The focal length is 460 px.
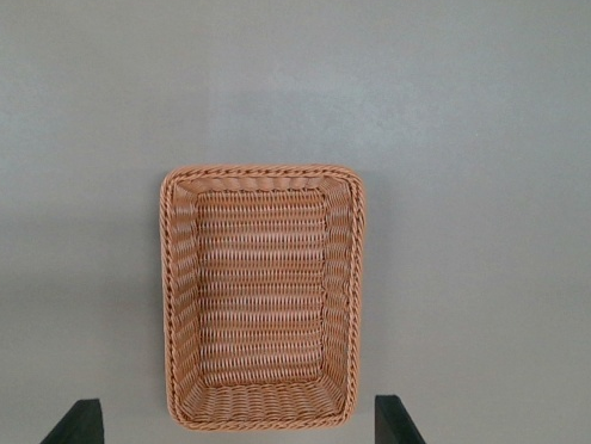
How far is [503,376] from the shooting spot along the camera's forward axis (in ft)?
2.206

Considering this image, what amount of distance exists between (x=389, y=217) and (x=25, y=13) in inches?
20.84

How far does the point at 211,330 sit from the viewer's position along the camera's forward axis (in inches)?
24.47

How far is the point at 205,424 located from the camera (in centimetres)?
58.6

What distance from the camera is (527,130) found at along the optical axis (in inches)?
24.72

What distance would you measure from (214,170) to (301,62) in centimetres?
18.0

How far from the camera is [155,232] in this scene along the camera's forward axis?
0.605 meters

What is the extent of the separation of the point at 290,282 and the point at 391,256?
0.141 m

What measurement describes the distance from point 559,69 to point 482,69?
10.1cm

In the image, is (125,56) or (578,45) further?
(578,45)

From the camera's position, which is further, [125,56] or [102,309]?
[102,309]

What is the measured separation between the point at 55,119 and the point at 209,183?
0.216 meters

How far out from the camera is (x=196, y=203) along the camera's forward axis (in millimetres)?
594

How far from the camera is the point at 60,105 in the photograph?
574 mm

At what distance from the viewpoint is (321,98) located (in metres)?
0.601

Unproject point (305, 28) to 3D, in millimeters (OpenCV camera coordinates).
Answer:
(11, -243, 588)

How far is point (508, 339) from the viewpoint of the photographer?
66.5cm

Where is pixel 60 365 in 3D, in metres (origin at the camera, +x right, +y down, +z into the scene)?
(-0.327, 0.200, 0.616)

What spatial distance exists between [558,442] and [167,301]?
2.001 ft

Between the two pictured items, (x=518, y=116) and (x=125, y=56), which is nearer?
(x=125, y=56)

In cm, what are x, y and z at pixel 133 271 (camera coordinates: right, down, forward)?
(-21.9, 6.7, 60.9)
